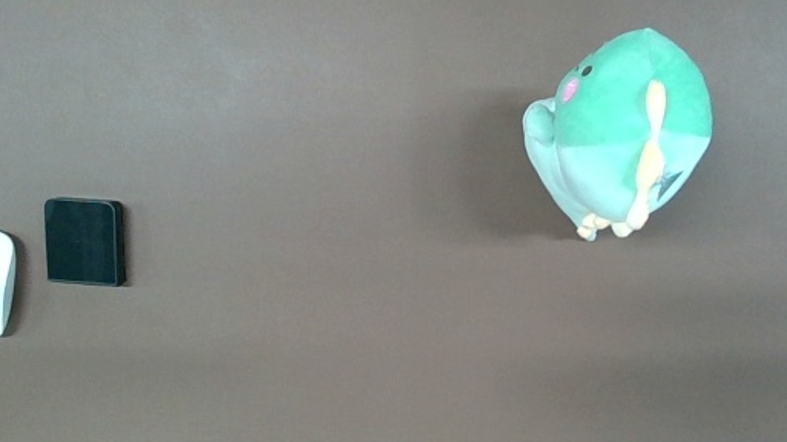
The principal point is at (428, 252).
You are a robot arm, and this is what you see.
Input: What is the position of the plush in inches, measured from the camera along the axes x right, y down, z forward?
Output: (4.8, -2.9, 15.0)
